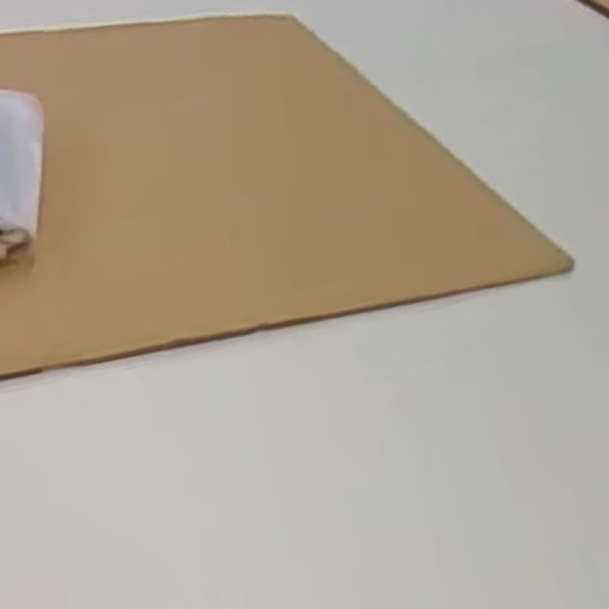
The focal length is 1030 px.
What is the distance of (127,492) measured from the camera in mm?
447

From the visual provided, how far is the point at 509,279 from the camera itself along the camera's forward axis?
1.742 feet

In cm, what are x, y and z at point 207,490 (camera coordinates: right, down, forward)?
(-4.3, 8.3, 45.7)

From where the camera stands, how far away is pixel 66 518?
43.8 cm

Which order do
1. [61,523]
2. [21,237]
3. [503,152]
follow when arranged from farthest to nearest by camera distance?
[503,152] > [21,237] > [61,523]

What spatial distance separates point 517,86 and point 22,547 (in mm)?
552

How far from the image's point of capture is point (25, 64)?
689mm

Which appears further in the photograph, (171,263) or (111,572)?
(171,263)

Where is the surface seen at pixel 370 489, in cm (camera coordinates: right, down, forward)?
(3.0, 8.4, 47.3)

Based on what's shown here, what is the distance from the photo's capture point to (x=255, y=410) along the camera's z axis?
1.535ft

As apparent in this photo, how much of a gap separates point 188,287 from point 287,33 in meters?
0.33

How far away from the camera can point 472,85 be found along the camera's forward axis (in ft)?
2.69

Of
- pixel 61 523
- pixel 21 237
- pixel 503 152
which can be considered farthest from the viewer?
pixel 503 152

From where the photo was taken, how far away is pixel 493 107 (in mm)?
812

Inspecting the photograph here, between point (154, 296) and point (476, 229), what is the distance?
179 mm

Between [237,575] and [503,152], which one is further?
[503,152]

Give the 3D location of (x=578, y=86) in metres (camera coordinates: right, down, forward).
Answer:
(0.212, -0.168, 0.807)

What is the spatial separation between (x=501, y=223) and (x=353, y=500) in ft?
0.61

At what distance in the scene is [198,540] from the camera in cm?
45.2

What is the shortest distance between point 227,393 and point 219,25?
1.267 feet

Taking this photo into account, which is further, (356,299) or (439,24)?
(439,24)

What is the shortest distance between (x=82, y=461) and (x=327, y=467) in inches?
4.37

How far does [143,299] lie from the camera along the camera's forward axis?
1.586 feet
